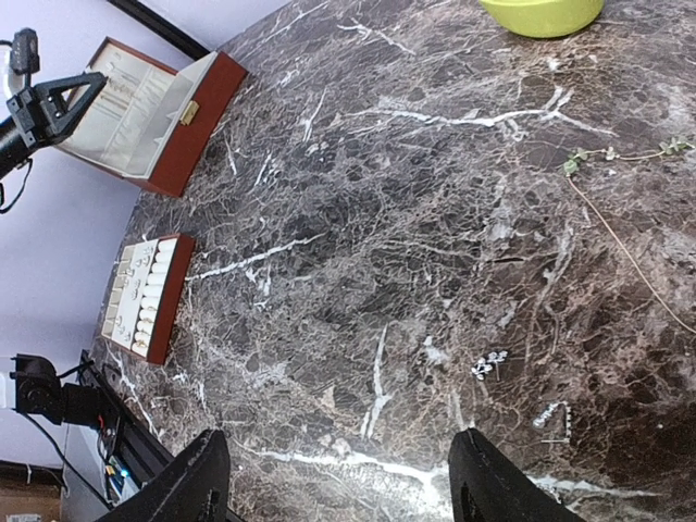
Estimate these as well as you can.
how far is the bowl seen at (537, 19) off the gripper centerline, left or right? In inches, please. right: 5.2
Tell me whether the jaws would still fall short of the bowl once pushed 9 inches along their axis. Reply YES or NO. NO.
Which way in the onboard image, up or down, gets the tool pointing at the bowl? up
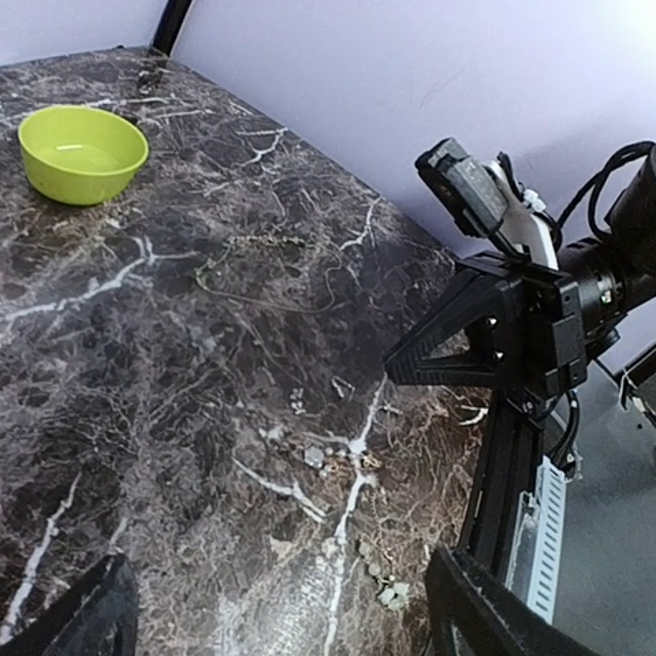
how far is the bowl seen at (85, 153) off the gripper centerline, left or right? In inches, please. left: 7.0
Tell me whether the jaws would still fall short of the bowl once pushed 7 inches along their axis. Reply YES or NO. YES.
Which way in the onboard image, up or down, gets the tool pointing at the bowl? up
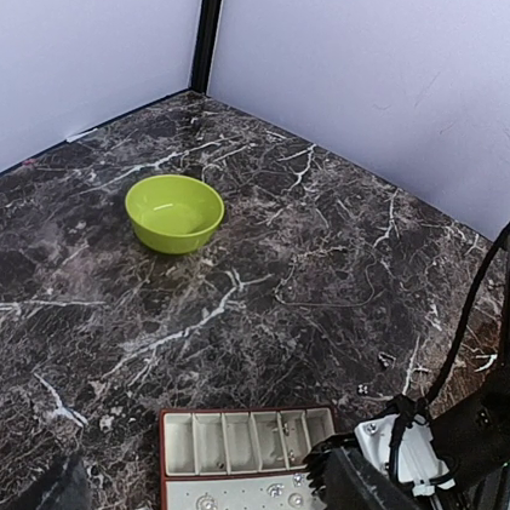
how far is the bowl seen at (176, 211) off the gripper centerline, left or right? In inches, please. left: 1.4
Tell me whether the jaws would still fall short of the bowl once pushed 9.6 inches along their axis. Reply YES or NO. YES.
